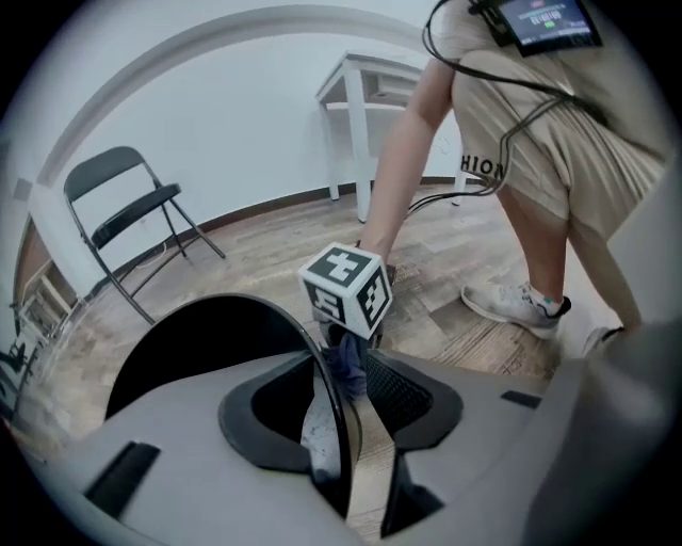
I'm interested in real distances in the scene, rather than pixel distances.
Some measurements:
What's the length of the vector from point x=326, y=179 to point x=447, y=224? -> 92.8 centimeters
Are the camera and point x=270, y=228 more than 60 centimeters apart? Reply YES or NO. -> YES
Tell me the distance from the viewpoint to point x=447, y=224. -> 71.4 centimeters
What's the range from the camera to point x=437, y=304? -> 38.2 centimeters
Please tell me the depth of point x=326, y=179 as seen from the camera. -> 115.5 centimeters
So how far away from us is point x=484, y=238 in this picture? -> 60.4 centimeters
